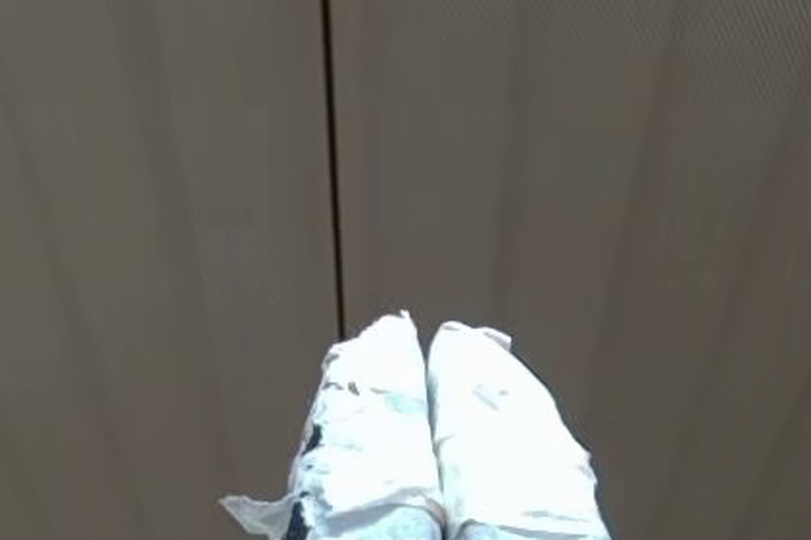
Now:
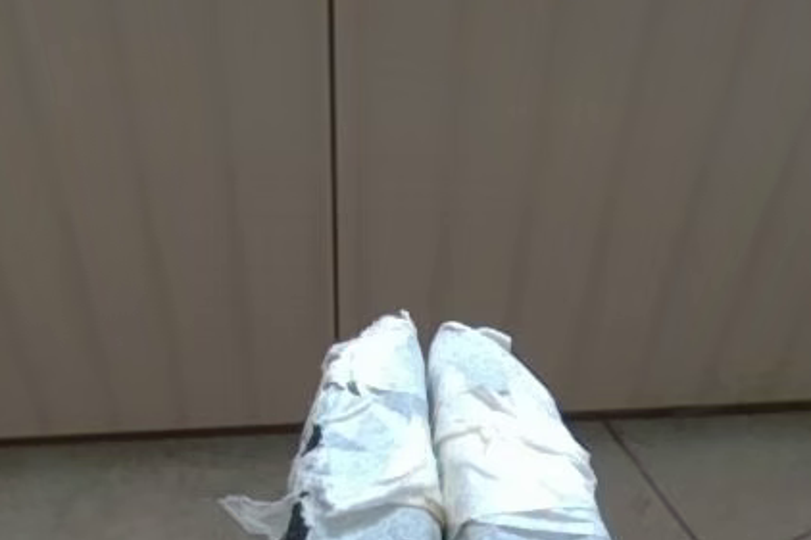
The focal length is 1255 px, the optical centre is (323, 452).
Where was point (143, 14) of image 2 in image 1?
[112, 313]
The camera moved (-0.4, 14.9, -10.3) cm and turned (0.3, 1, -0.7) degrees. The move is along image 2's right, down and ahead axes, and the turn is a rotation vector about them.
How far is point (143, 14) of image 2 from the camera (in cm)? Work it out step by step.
In image 1: (112, 313)
Lens distortion: small
Without the rotation = (112, 313) rotated by (-0.3, -1, 0.7) degrees = (91, 317)
Parallax in y = 317 − 14 = 303 px
Pixels from centre = 317 − 452 = -135 px
Depth = (focal length × move down − pixels from centre × move ahead) / parallax = (1255 × 14.9 − (-135) × (-10.3)) / 303 = (18699.5 − 1390.5) / 303 = 17309 / 303 = 57.1 cm
